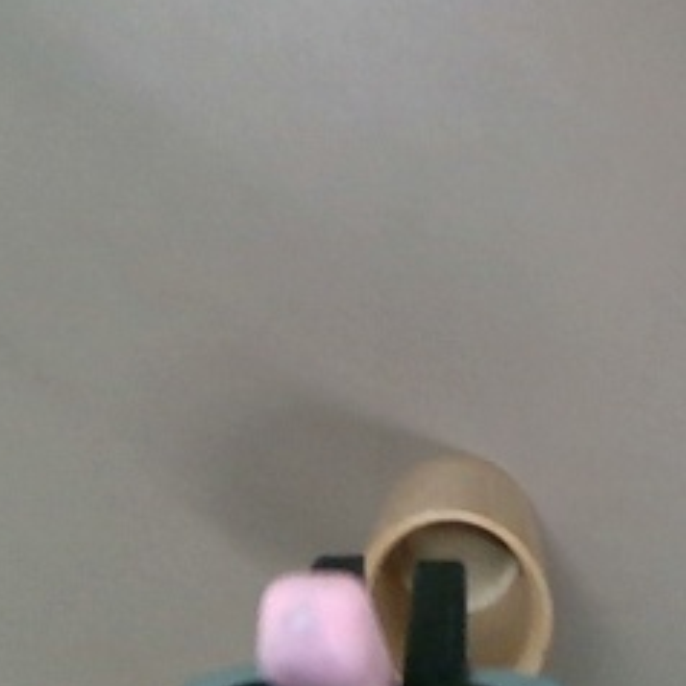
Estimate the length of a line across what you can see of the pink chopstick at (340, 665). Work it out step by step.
True size ≈ 1.5 cm
Opposite edges: (257, 662), (392, 668)
Size in the image = √((392 - 257)² + (668 - 662)²) = 135 px
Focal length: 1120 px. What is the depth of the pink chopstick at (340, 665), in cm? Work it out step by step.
Depth = focal length × true size / size in the image = 1120 × 1.5 / 135 = 12.4 cm
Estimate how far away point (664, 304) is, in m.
0.564
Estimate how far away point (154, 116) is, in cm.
56.7
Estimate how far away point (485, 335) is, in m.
0.564
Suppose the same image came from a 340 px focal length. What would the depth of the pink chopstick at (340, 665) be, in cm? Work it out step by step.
Depth = focal length × true size / size in the image = 340 × 1.5 / 135 = 3.8 cm
